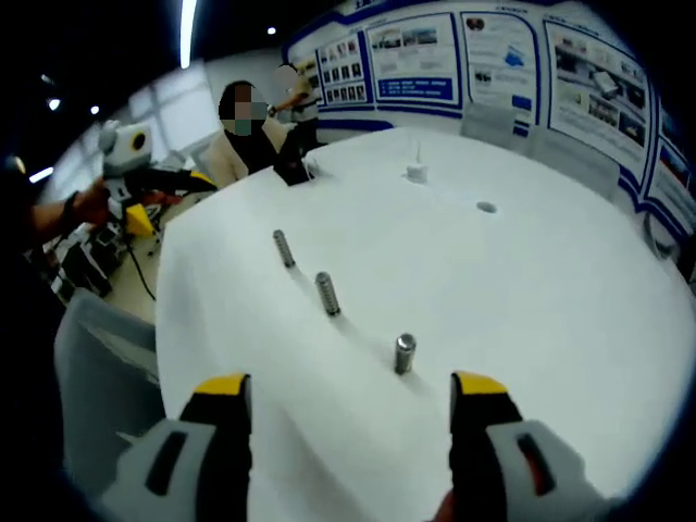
<question>the surface at column 398, row 407 or the surface at column 224, row 330 nearer to camera
Return JSON.</question>
<answer>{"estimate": "surface at column 398, row 407"}</answer>
<question>Of the surface at column 381, row 208 and the surface at column 390, row 249, which sits deeper in the scene? Return JSON.</question>
<answer>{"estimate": "surface at column 381, row 208"}</answer>
<question>Not the pixel distance, the real one: how far is the surface at column 373, row 276 from the surface at column 224, row 330? Report lengths in cm. Return JSON.</question>
<answer>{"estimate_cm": 20.1}</answer>
<question>depth of the surface at column 322, row 141
Report lengths in cm. Return JSON.</question>
<answer>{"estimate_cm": 371.6}</answer>
<question>How far is the surface at column 390, row 249 to the surface at column 409, row 255? Report lengths in cm. Return JSON.</question>
<answer>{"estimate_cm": 2.8}</answer>
<question>Roughly how far is the surface at column 398, row 407 from the surface at column 381, row 208 in the actual scene? Report lengths in cm. Return JSON.</question>
<answer>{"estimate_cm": 32.4}</answer>
